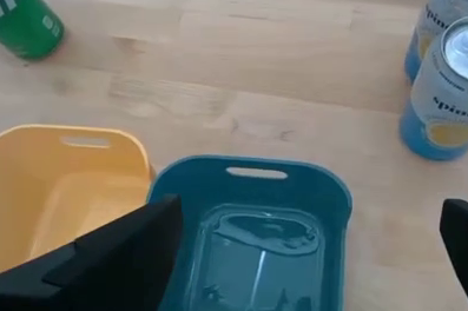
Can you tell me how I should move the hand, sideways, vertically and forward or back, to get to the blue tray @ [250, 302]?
1.3 inches left, 6.7 inches down and 5.8 inches forward from the fingertips.
